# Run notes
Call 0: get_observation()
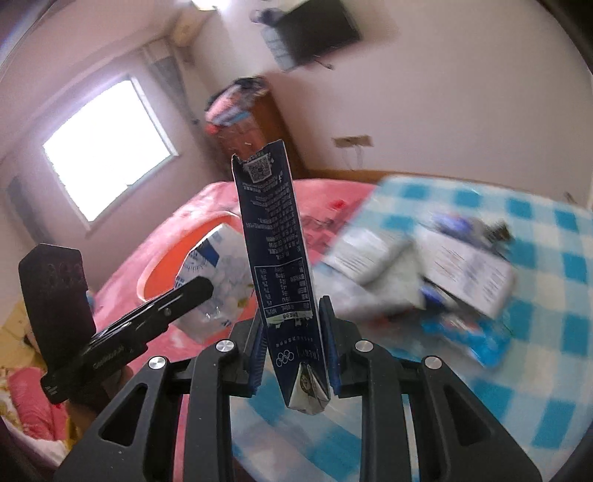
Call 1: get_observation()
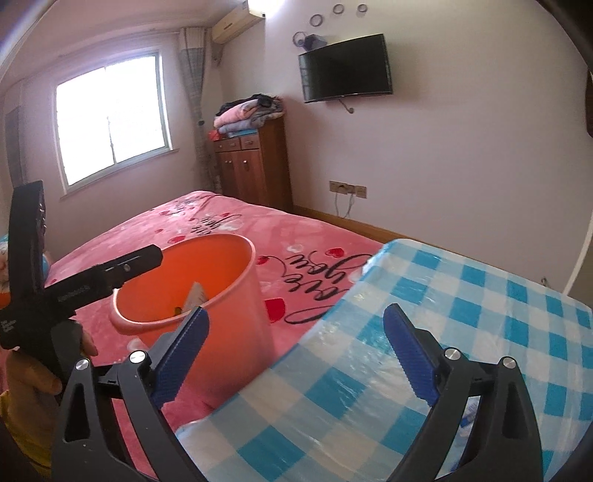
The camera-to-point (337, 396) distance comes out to 23 cm.
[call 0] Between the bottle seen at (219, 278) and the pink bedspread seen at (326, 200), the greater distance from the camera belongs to the pink bedspread.
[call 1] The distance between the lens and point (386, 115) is 122 cm.
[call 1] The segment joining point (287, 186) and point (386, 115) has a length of 118 cm.
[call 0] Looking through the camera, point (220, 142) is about 233 cm away.
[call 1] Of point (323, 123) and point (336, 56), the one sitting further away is point (323, 123).
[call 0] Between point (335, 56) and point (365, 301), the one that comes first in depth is point (365, 301).
